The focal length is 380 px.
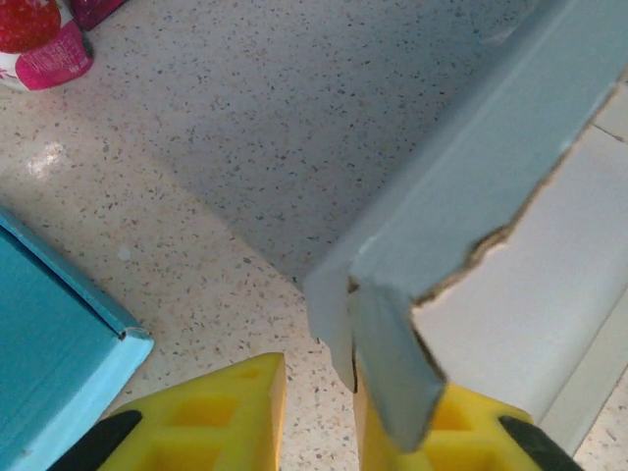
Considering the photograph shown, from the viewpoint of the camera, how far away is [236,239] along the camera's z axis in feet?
0.733

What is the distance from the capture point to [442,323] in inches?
8.26

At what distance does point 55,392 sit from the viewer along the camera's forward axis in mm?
175

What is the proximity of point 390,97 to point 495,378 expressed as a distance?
0.176 m

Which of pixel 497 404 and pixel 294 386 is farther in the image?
pixel 294 386

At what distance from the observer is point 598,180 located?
0.746 ft

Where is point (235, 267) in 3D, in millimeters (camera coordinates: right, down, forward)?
(-45, 19, 219)

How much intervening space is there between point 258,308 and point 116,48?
0.668ft

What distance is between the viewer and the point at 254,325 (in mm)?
211

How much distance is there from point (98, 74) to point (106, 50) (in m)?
0.019

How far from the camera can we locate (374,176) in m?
0.231

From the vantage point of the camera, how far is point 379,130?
23.9 cm

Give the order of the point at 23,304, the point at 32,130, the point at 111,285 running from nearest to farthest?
the point at 23,304 < the point at 111,285 < the point at 32,130

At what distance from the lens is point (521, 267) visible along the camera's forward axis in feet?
0.706

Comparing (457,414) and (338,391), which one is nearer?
(457,414)

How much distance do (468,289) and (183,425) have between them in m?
0.184

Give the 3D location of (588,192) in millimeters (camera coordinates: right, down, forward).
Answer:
(164, -25, 226)

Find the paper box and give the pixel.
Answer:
(462, 167)
